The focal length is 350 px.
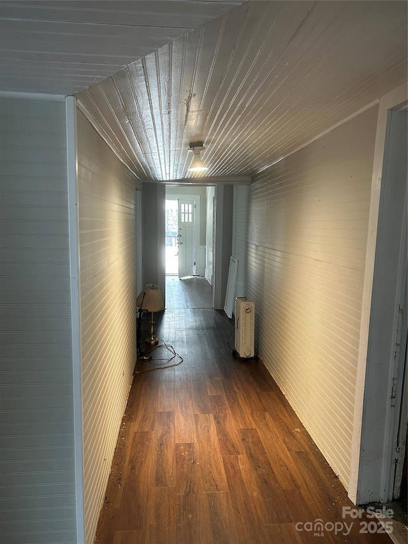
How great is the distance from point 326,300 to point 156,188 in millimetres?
4605

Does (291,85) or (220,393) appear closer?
(291,85)

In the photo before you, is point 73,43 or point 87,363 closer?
point 73,43

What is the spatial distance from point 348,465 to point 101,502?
1.47 metres

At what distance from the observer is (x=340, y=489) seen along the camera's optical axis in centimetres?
218

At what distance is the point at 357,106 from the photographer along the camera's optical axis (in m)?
1.90

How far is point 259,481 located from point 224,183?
3.77 metres

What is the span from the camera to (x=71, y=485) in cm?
161

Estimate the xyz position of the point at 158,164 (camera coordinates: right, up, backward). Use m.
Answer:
(-0.45, 1.07, -3.52)

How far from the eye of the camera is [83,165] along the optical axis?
1668mm

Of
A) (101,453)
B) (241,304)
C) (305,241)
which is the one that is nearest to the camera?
(101,453)

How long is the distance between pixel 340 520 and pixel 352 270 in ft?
4.60

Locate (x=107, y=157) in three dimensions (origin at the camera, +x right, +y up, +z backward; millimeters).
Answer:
(-635, 751, -2326)

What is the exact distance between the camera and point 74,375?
157 centimetres

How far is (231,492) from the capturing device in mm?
2174

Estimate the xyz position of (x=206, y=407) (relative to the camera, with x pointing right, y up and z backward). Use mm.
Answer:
(26, -1205, -3152)

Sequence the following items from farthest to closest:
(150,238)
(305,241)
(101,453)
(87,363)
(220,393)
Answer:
(150,238)
(220,393)
(305,241)
(101,453)
(87,363)

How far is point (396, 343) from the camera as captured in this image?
1.91 meters

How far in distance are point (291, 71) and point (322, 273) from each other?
146cm

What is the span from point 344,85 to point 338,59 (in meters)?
0.31

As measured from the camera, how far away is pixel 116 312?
269 centimetres

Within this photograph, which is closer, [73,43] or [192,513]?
[73,43]

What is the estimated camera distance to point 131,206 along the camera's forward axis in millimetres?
3764
